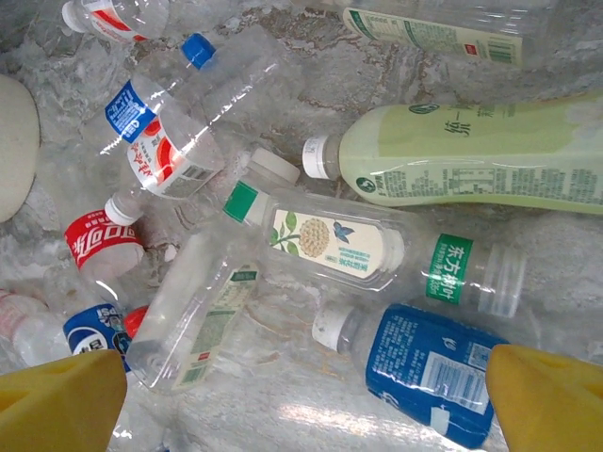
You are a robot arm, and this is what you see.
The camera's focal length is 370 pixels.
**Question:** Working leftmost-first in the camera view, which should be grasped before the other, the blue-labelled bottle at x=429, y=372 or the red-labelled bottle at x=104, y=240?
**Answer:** the red-labelled bottle

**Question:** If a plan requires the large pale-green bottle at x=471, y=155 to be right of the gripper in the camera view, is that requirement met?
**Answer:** yes

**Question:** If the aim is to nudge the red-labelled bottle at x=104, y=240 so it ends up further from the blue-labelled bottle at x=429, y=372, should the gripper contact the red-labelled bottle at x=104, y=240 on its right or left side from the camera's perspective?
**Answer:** right

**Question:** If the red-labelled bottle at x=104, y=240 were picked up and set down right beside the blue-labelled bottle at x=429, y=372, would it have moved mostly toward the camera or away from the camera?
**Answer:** toward the camera

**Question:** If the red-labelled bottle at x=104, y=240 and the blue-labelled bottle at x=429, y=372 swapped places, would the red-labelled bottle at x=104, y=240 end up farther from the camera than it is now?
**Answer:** no

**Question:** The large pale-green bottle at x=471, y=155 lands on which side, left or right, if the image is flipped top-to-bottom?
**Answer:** right

